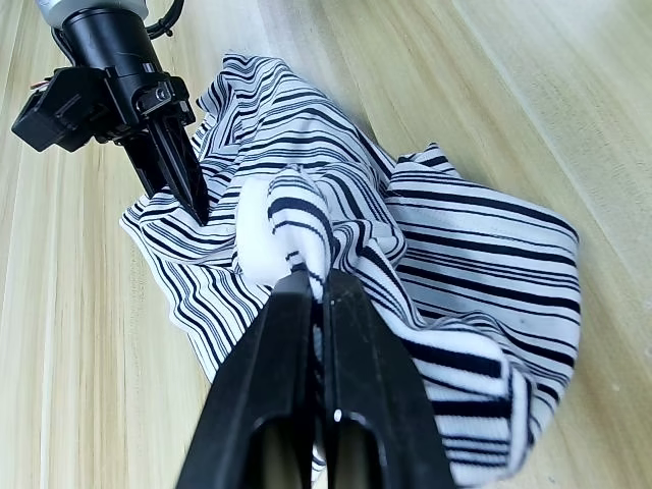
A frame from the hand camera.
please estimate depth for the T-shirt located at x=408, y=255 16.3 centimetres.
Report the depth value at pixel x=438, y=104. 20.4 centimetres.
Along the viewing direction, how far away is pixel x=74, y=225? 38.9 centimetres.
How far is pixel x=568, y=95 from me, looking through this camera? 16.9 centimetres.
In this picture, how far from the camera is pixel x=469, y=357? 7.8 centimetres.
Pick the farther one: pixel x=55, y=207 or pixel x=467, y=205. Pixel x=55, y=207.
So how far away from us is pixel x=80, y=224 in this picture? 38.3 centimetres.
